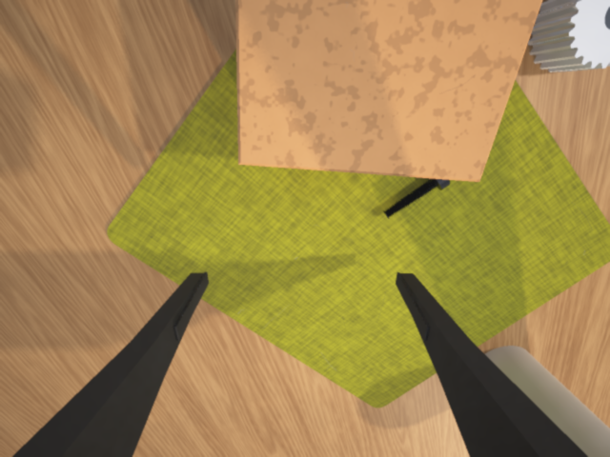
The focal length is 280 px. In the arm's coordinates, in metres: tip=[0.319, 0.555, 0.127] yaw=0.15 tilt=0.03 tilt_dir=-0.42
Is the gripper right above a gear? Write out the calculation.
Gear: pixel (572, 35)
Going straight down, the gripper lands at: (301, 250)
Offset right in the image: about 0.109 m
Offset up in the image: about 0.111 m
Image right, in the arm's axes = (cos(yaw), sin(yaw)) = (cos(0.15), sin(0.15)) = (0.989, 0.149)
Image up, in the arm's axes = (-sin(yaw), cos(yaw)) = (-0.149, 0.989)
Move = offset right * image right + offset up * image up = 0.109 * (0.989, 0.149) + 0.111 * (-0.149, 0.989) = (0.091, 0.126) m
Target = tip + move = (0.319, 0.555) + (0.091, 0.126) = (0.410, 0.681) m
Distance to move = sqrt(0.091^2 + 0.126^2) = 0.155 m
Lined up (within 0.02 m)? 0.155 >= 0.02, so no
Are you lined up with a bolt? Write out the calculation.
Bolt: pixel (416, 194)
Going straight down, the gripper lands at: (301, 250)
Offset right in the image: about 0.064 m
Offset up in the image: about 0.039 m
Image right, in the arm's axes = (cos(yaw), sin(yaw)) = (cos(0.15), sin(0.15)) = (0.989, 0.149)
Image up, in the arm's axes = (-sin(yaw), cos(yaw)) = (-0.149, 0.989)
Move = offset right * image right + offset up * image up = 0.064 * (0.989, 0.149) + 0.039 * (-0.149, 0.989) = (0.057, 0.048) m
Target = tip + move = (0.319, 0.555) + (0.057, 0.048) = (0.376, 0.603) m
Distance to move = sqrt(0.057^2 + 0.048^2) = 0.075 m
Lined up (within 0.02 m)? 0.075 >= 0.02, so no
